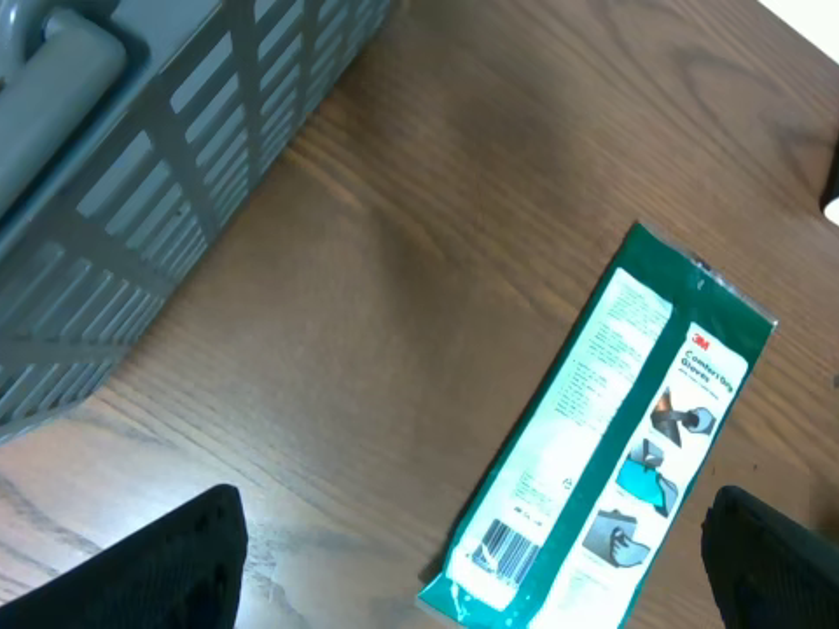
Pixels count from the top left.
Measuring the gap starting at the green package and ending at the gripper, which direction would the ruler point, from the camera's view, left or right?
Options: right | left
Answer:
left
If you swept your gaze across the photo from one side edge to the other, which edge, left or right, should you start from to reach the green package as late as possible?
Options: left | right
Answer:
left
